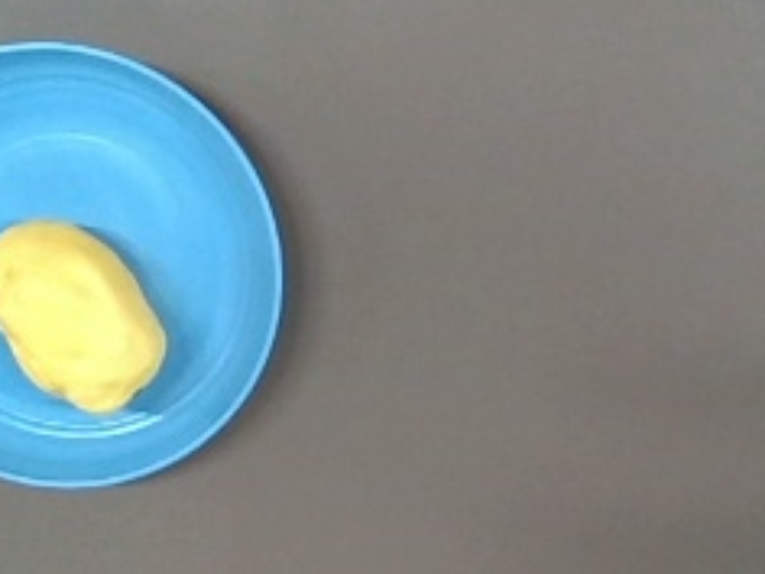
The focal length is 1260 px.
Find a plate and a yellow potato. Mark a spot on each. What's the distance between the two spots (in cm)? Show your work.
Plate: pixel (17, 134), depth ≈ 55.2 cm
Yellow potato: pixel (76, 316), depth ≈ 52.7 cm
Gap across the image ≈ 8.7 cm
Depth gap = 55.2 − 52.7 = 2.5 cm
Straight-line distance = √(gap across the image² + depth gap²) = √(8.7² + 2.5²) = 9.1 cm
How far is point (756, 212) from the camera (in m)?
0.566
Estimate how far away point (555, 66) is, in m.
0.552
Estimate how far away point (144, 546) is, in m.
0.598
